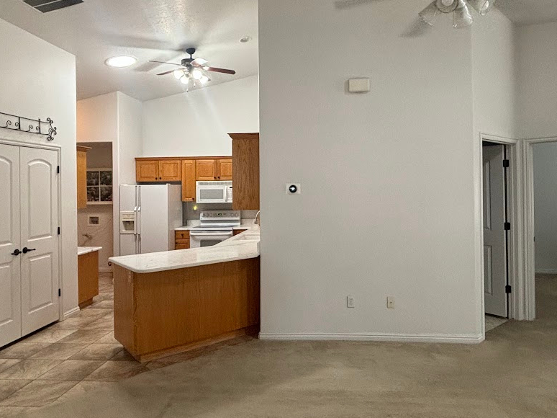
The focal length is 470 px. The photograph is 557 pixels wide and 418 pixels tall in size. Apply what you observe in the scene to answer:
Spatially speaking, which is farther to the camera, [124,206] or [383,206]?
[124,206]

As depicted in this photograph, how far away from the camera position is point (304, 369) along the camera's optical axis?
3813 mm

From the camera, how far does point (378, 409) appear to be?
312 cm

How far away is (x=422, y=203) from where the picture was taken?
14.1 ft

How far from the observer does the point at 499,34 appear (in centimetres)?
454

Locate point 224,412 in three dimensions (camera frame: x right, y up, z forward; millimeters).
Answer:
(-344, -1309, 3155)

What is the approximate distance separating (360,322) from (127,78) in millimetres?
5120

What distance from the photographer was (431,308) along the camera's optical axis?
14.3 feet

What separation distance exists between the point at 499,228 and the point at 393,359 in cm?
218

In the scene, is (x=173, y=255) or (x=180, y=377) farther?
(x=173, y=255)

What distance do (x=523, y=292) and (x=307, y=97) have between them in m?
3.20

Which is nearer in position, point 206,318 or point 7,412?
point 7,412

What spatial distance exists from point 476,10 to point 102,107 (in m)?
6.87

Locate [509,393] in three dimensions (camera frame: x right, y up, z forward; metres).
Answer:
(1.63, -1.29, 3.30)

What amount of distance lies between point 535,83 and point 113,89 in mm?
6289

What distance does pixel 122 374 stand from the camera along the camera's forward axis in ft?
12.8

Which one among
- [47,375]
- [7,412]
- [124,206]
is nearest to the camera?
[7,412]

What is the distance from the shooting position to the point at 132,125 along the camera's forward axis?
8581 millimetres

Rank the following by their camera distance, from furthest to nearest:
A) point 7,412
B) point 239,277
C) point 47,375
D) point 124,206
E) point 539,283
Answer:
point 124,206 > point 539,283 > point 239,277 > point 47,375 > point 7,412

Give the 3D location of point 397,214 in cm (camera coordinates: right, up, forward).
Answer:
(112, -5, 433)

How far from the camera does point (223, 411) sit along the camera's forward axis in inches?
125

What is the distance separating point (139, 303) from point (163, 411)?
1114 millimetres

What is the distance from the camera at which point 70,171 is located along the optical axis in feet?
18.4
